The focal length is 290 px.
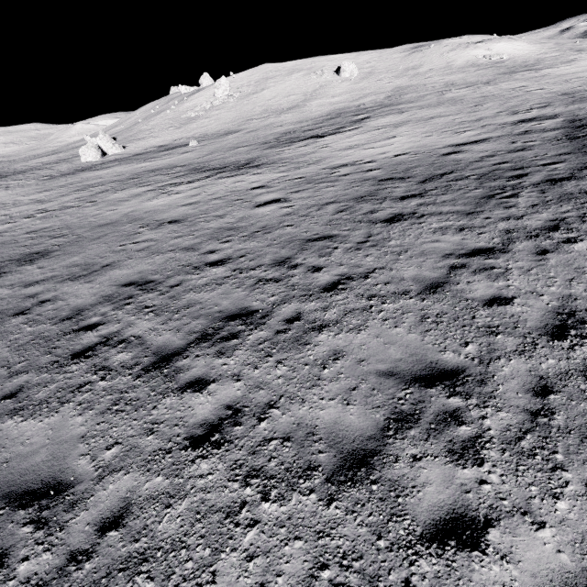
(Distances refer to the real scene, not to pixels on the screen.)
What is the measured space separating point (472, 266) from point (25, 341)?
10967mm

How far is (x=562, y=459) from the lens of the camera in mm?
3311

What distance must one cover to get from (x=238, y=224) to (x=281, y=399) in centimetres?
872

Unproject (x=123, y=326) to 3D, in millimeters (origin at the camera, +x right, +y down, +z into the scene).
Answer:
(-4151, 794, 7160)

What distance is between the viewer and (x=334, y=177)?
15.1 metres

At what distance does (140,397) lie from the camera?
5.17 m

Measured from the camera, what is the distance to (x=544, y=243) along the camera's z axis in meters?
6.93

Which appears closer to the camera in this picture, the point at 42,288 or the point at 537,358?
the point at 537,358

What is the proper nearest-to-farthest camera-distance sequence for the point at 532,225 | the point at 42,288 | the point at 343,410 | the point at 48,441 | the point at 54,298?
the point at 343,410
the point at 48,441
the point at 532,225
the point at 54,298
the point at 42,288

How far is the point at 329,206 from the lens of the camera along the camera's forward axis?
38.3ft

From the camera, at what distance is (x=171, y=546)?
3285 millimetres

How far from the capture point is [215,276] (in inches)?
333

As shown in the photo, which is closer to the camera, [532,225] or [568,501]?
[568,501]

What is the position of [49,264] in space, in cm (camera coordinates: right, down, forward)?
(-985, -116, 1183)

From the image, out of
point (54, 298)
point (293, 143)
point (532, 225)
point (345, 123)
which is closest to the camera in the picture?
point (532, 225)

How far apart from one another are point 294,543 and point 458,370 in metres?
3.23

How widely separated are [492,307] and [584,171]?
8.93 m

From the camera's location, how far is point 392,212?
33.1 ft

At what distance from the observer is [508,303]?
5504mm

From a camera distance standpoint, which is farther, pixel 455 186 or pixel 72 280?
pixel 455 186

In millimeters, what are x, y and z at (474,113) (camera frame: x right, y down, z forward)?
(14118, -14047, 22875)

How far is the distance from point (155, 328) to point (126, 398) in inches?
76.2

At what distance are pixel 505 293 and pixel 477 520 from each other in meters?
4.26
